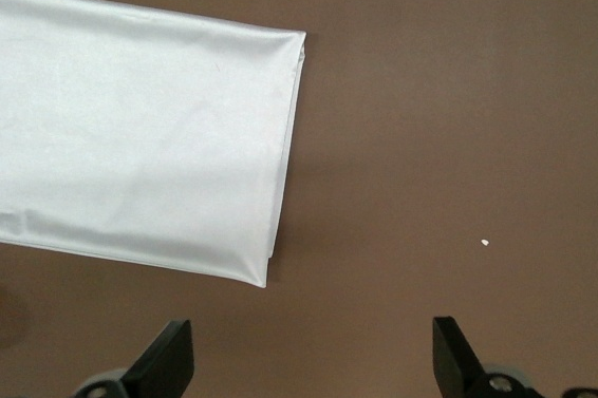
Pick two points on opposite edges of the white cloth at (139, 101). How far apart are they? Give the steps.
Actual size ≈ 34.7 cm
Opposite edges: (114, 259), (154, 10)
Size in pixels = √((154 − 114)² + (259 − 10)²) = 252 px
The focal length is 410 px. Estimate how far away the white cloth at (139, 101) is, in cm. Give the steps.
Distance = focal length × actual size ÷ size in pixels = 410 × 34.7 ÷ 252 = 56.5 cm
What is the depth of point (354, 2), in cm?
53.7
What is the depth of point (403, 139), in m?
0.559
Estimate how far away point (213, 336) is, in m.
0.594
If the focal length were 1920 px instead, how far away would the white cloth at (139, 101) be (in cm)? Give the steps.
Distance = focal length × actual size ÷ size in pixels = 1920 × 34.7 ÷ 252 = 264.4 cm
